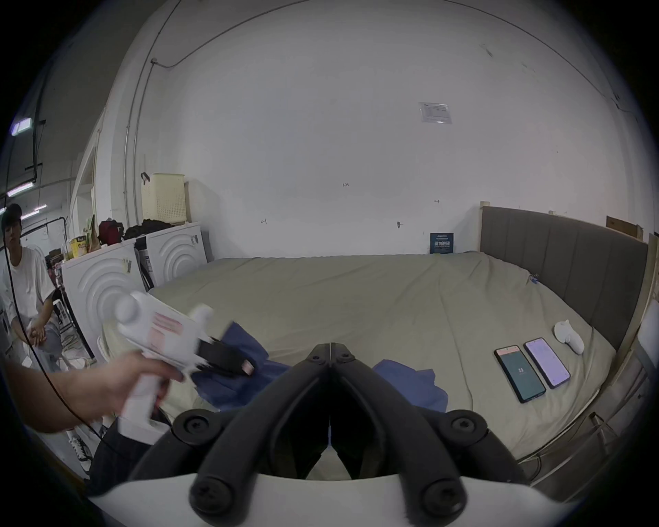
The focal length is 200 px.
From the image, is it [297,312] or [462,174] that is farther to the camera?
[462,174]

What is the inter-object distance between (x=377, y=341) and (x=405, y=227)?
980 millimetres

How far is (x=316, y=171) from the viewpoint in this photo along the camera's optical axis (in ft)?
4.049

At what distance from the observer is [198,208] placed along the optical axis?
1.525m

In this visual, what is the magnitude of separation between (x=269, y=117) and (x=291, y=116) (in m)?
0.185

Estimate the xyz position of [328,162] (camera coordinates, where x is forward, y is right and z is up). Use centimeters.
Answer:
(120.1, -0.7, 68.3)

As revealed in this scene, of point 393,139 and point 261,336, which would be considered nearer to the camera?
point 261,336

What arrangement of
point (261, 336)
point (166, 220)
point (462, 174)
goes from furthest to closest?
1. point (166, 220)
2. point (462, 174)
3. point (261, 336)

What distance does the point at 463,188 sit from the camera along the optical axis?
3.460 ft

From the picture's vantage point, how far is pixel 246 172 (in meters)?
1.333

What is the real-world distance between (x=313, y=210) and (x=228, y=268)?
704 millimetres

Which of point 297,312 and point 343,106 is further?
point 343,106

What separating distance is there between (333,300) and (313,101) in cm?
135.8

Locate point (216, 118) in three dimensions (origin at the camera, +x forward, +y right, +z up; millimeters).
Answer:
(1226, -1011, 1304)

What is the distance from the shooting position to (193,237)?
1.344 meters

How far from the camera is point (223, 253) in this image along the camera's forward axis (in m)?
1.596

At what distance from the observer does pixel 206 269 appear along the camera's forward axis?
3.949ft

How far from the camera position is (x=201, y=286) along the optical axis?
34.99 inches

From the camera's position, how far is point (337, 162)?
1189mm

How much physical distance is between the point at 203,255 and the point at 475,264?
195.3 centimetres

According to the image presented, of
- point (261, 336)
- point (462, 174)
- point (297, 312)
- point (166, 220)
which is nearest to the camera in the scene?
point (261, 336)

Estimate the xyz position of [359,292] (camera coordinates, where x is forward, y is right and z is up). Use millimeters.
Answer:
(704, 108, -107)

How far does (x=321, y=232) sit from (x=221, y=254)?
3.168 feet
